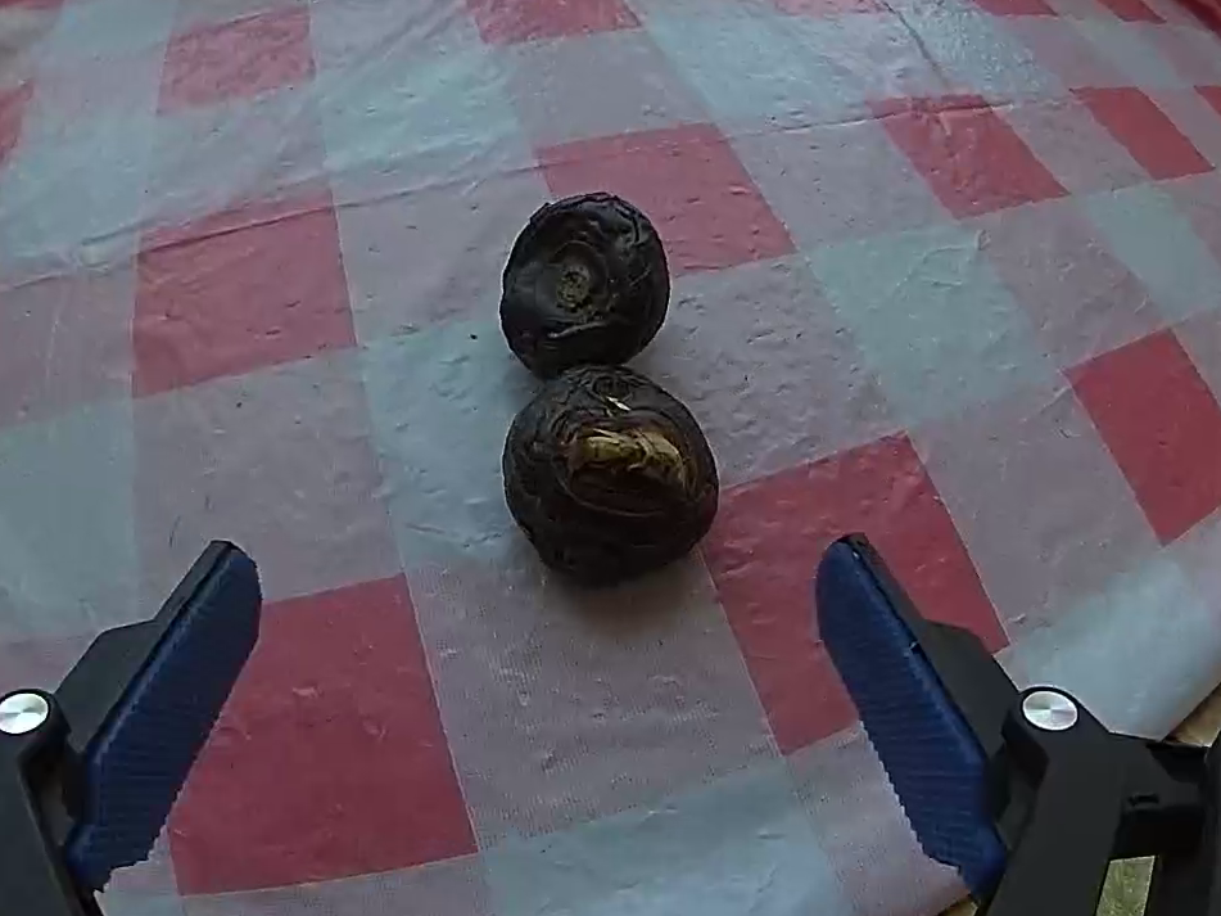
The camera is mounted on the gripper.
Q: From the camera's view, compared with the dark wrinkled fruit at <606, 460>, is the red-and-white checked plastic cloth at <58, 123> right or left?
A) right B) left
A: B
Q: Does the dark wrinkled fruit at <606, 460> lie closer to the camera than the red-and-white checked plastic cloth at <58, 123>, or farther from it?
A) closer B) farther
A: A
Q: To head to the dark wrinkled fruit at <606, 460>, should the red-and-white checked plastic cloth at <58, 123> move down or up in the image?
A) down B) up
A: A
Q: Is the 20 millimetres opening of the gripper wide enough for the dark wrinkled fruit at <606, 460>?
A) Yes B) No
A: B
